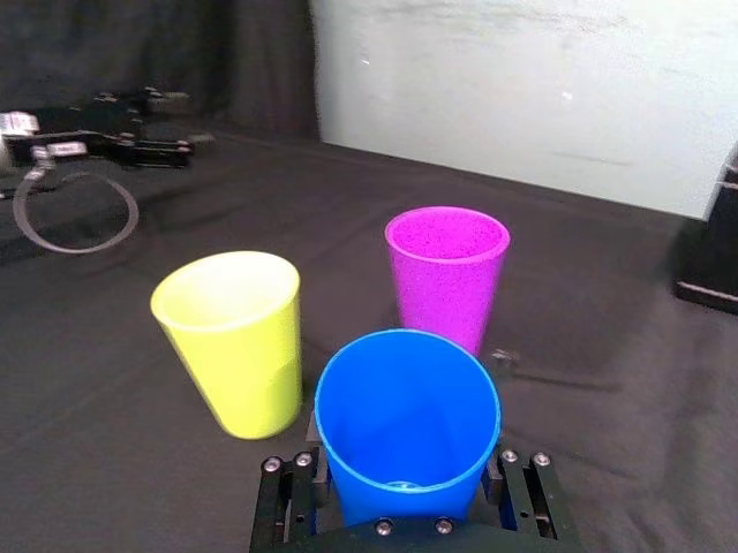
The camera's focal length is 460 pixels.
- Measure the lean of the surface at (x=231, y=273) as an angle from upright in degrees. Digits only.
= 23
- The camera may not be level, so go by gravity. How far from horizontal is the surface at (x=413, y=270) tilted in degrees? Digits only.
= 81
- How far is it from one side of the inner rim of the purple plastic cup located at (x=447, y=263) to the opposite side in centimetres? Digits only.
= 6.3
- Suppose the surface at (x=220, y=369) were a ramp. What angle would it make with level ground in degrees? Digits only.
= 81
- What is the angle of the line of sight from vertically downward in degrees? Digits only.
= 57
